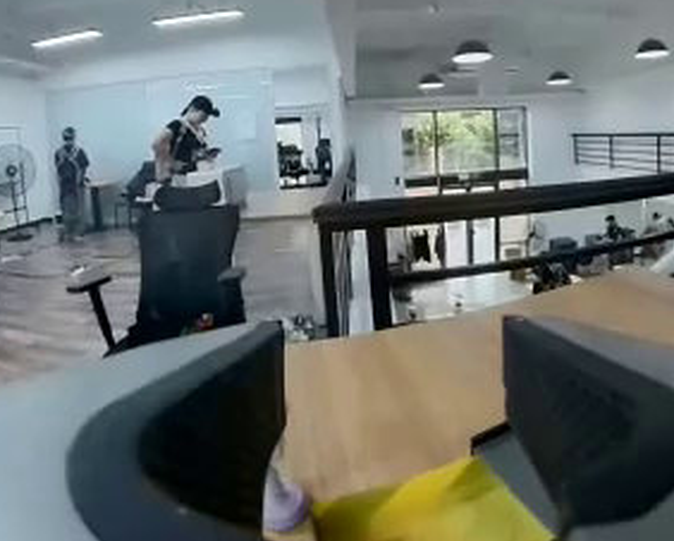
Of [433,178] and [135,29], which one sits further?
[433,178]

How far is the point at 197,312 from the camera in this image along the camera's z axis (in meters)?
1.75

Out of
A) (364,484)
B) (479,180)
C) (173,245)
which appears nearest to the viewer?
(364,484)

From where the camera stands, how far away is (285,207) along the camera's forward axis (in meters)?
2.52

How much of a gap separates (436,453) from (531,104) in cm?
807.4

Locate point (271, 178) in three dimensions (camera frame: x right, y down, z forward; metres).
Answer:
(-1.105, -1.460, 5.808)

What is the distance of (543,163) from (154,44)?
318.04 inches

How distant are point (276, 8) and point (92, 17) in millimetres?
3156

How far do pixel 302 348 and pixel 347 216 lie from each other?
0.39 m

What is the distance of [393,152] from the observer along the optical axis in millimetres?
7412

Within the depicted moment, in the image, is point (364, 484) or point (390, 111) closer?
point (364, 484)

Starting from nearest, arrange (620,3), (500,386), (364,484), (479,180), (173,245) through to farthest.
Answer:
(364,484) → (500,386) → (173,245) → (620,3) → (479,180)

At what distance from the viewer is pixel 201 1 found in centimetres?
445.9

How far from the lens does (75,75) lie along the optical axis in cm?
495.0

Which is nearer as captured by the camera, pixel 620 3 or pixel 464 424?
pixel 464 424

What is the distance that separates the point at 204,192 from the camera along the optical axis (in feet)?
6.14

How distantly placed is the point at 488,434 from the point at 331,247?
73.0cm

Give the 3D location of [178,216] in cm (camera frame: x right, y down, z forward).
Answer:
(-81.6, -24.2, 181.8)

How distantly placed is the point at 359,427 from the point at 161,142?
277.1 centimetres

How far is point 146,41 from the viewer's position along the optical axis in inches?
189.09

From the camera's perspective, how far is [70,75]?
4.95 meters

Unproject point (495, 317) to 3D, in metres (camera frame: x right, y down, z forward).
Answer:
(0.385, 0.131, 0.862)

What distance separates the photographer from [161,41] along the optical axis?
483.0 centimetres
